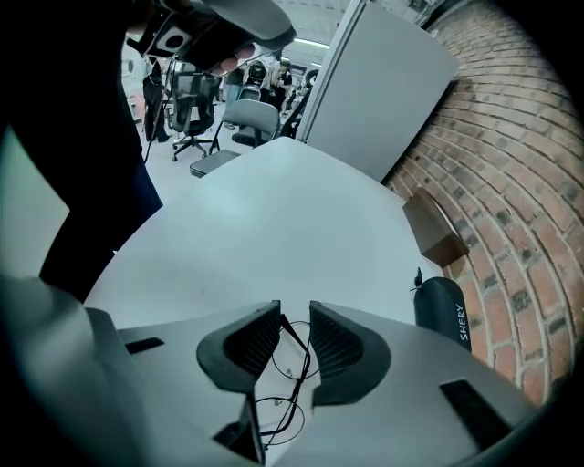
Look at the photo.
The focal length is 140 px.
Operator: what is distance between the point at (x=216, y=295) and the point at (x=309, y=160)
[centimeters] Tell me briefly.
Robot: Going straight from the point at (x=216, y=295) to the point at (x=309, y=160) covers 38.6 centimeters.
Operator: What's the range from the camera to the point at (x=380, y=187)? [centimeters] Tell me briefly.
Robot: The point at (x=380, y=187) lies at roughly 43.5 centimeters from the camera.
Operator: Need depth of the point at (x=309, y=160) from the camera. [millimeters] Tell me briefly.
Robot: The depth of the point at (x=309, y=160) is 365 millimeters.
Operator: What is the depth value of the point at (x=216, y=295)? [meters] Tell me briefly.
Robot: In camera coordinates, the point at (x=216, y=295) has a depth of 0.116 meters.
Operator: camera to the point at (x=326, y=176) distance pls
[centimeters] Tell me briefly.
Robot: The point at (x=326, y=176) is at a depth of 33.3 centimeters.
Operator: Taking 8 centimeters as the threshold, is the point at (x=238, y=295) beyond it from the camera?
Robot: yes
